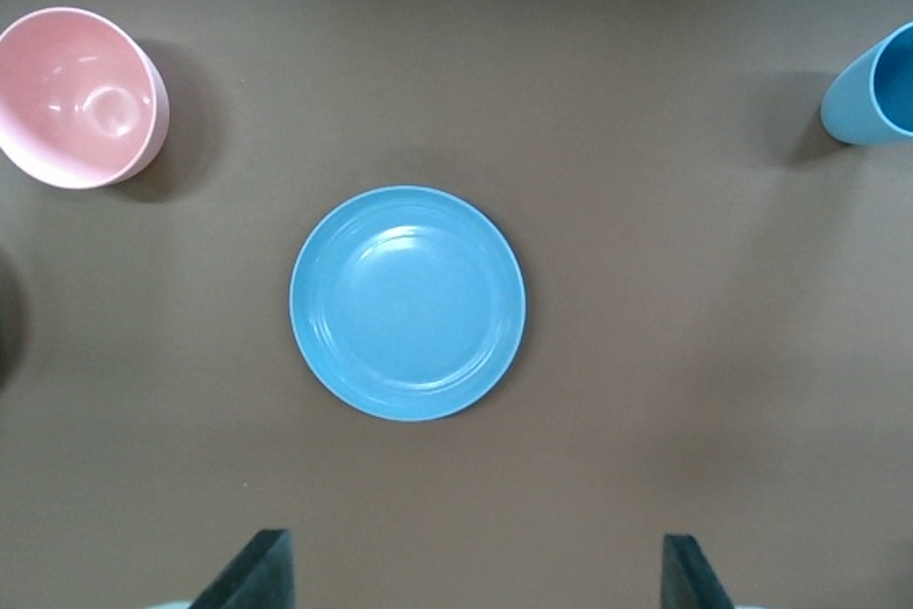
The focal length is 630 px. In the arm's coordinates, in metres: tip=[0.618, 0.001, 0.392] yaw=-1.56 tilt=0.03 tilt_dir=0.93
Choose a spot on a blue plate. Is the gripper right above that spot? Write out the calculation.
Blue plate: pixel (409, 302)
Spot straight below the gripper: (519, 347)
Offset right in the image ≈ -0.097 m
Offset up in the image ≈ 0.039 m
Image right, in the arm's axes = (cos(yaw), sin(yaw)) = (cos(-1.56), sin(-1.56)) = (0.011, -1.000)
Image up, in the arm's axes = (-sin(yaw), cos(yaw)) = (1.000, 0.011)
Move = offset right · image right + offset up · image up = -0.097 · (0.011, -1.000) + 0.039 · (1.000, 0.011) = (0.038, 0.097) m
New position = tip + move = (0.618, 0.001) + (0.038, 0.097) = (0.656, 0.098) m
Length of the move = √(0.038² + 0.097²) = 0.104 m
Lined up (within 0.02 m)? 0.104 ≥ 0.02, so no
